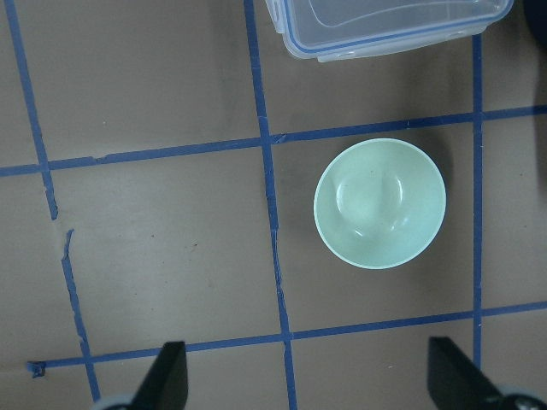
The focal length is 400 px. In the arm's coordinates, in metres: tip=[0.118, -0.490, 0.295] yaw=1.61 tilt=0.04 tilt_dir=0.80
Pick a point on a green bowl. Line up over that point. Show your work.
Green bowl: at (380, 200)
Spot straight below the gripper: (278, 218)
Gap right in the image ≈ 0.117 m
Gap up in the image ≈ 0.018 m
Image right, in the arm's axes = (cos(yaw), sin(yaw)) = (cos(1.61), sin(1.61)) = (-0.039, 0.999)
Image up, in the arm's axes = (-sin(yaw), cos(yaw)) = (-0.999, -0.039)
Move = gap right · image right + gap up · image up = 0.117 · (-0.039, 0.999) + 0.018 · (-0.999, -0.039) = (-0.023, 0.116) m
Target = tip + move = (0.118, -0.490) + (-0.023, 0.116) = (0.095, -0.374) m
Distance to move = √((-0.023)² + 0.116²) = 0.118 m
Lined up to begin with (within 0.02 m)? 0.118 ≥ 0.02, so no
